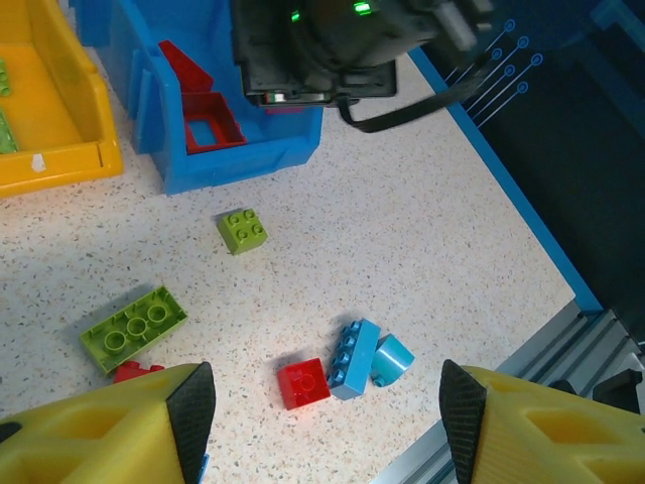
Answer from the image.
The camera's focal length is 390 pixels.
Suppose a half-photo thumbnail must exclude the long green lego at <133, 328>. Which half, right or left, should it show? -> Right.
If y increases upward from the bottom of the image, is the y of the square green lego at <243, 229> minus the y of the long green lego at <133, 328> positive or negative? -> Positive.
If the square green lego at <243, 229> were moved halfway toward the long green lego at <133, 328>, would it then be right of the long green lego at <133, 328> in the camera's view? -> Yes.
